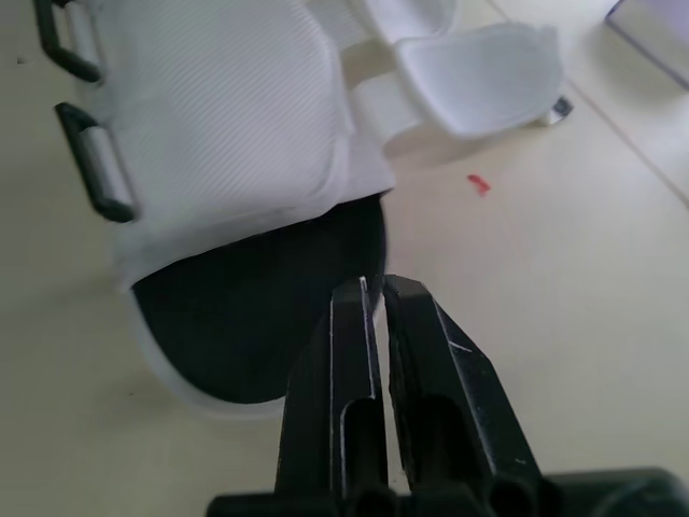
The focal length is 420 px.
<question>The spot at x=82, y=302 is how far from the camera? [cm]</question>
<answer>13.6 cm</answer>
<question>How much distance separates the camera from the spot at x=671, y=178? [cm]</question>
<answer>27.9 cm</answer>
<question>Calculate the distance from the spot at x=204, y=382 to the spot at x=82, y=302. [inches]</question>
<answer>2.0 in</answer>
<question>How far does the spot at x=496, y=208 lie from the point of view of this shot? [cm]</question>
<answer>22.0 cm</answer>
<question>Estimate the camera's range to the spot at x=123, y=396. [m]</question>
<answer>0.131 m</answer>
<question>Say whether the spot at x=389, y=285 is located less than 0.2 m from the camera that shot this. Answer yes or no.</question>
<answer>Yes</answer>
